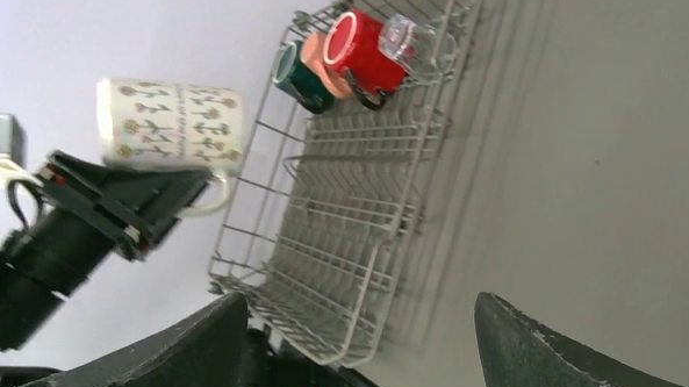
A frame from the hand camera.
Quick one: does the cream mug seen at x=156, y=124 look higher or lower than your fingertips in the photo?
Higher
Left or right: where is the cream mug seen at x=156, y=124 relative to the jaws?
Left
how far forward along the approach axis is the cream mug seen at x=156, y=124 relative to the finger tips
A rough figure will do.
Roughly 24 centimeters
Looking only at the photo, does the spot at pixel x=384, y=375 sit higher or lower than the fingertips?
Lower
